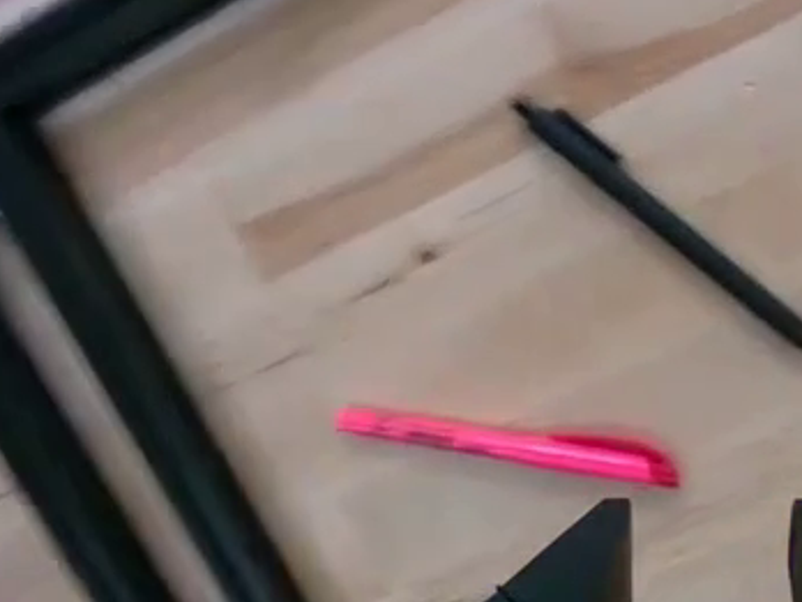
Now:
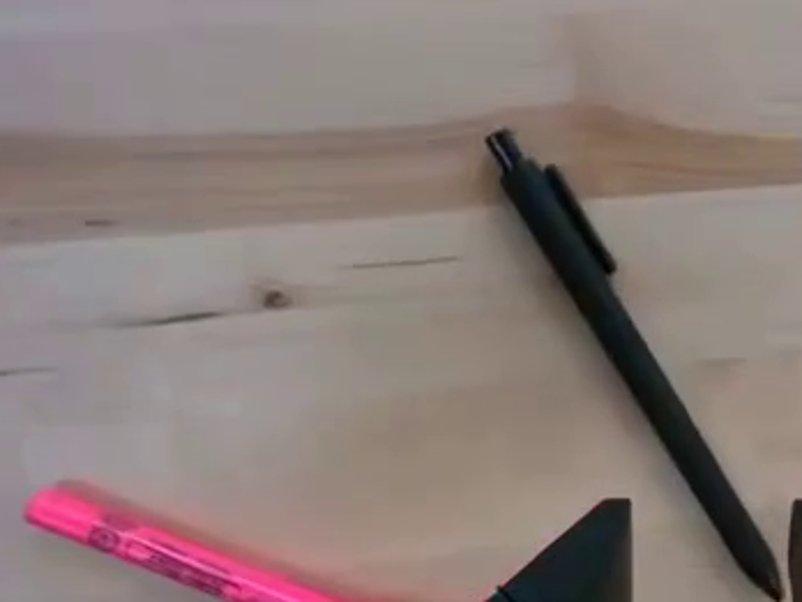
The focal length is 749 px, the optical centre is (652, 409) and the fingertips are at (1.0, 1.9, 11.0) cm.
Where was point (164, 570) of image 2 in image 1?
[417, 441]
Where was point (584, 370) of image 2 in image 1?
[627, 233]
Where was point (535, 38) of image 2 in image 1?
[521, 28]
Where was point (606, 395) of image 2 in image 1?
[650, 248]
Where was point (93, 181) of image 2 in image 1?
[314, 222]
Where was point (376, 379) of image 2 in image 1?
[503, 283]
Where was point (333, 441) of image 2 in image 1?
[488, 332]
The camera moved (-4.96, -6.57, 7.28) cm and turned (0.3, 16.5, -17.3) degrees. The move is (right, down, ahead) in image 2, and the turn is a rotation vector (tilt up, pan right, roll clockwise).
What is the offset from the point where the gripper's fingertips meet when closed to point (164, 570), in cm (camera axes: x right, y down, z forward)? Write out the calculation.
Same point in image 1: (417, 441)
Lens distortion: small
Corrected for the turn = (417, 441) rotated by (-0.3, -16.5, 17.3) degrees = (153, 332)
Shift in y = 332 - 570 = -238 px
Pixels from centre = 332 - 409 = -77 px
Depth = (focal length * move down - pixels from centre * move ahead) / shift = (749 * (-6.57) - (-77) * 7.28) / (-238) = (-4920.93 - (-560.56)) / (-238) = -4360.37 / (-238) = 18.3 cm
Right of the camera: about -12.1 cm
Down from the camera: about 4.0 cm
From the fingertips = (right, down, depth) - fingertips = (-12.1, 4.0, 18.3) - (1.0, 1.9, 11.0) = (-13.1, 2.1, 7.3) cm
Between the fingers? no
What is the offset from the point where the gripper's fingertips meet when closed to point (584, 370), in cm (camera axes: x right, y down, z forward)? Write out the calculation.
Same point in image 1: (627, 233)
Lens distortion: small
Corrected for the turn = (627, 233) rotated by (-0.3, -16.5, 17.3) degrees = (463, 197)
Shift in y = 197 - 370 = -173 px
Pixels from centre = 197 - 409 = -212 px
Depth = (focal length * move down - pixels from centre * move ahead) / shift = (749 * (-6.57) - (-212) * 7.28) / (-173) = (-4920.93 - (-1543.36)) / (-173) = -3377.57 / (-173) = 19.5 cm
Right of the camera = (x - centre x) * depth / focal length = (584 - 652) * 19.5 / 749 = -1.8 cm
Down from the camera = (y - centre y) * depth / focal length = (370 - 409) * 19.5 / 749 = -1.0 cm
From the fingertips = (right, down, depth) - fingertips = (-1.8, -1.0, 19.5) - (1.0, 1.9, 11.0) = (-2.8, -2.9, 8.5) cm
Between the fingers? no
